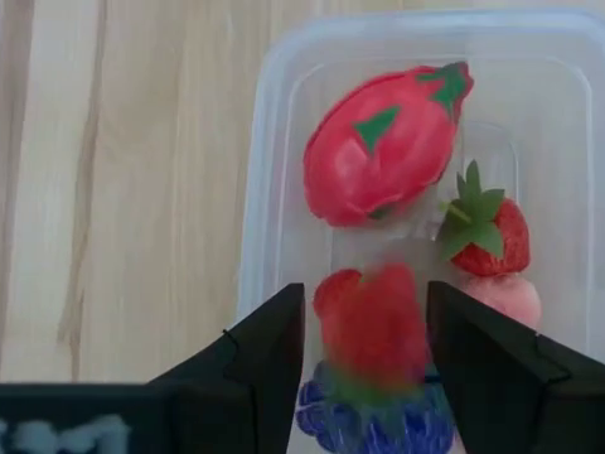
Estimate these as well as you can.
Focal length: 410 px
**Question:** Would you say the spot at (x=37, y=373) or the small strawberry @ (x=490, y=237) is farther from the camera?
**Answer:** The spot at (x=37, y=373).

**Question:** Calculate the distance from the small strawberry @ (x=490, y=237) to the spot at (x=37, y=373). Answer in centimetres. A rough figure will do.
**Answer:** ~23 centimetres.

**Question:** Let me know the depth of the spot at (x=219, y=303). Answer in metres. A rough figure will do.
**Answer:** ~0.20 metres.

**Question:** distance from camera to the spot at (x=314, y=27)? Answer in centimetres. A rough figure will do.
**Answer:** ~14 centimetres.

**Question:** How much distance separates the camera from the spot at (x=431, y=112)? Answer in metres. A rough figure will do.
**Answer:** ~0.14 metres.

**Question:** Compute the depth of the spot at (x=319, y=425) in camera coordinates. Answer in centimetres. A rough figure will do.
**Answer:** ~14 centimetres.

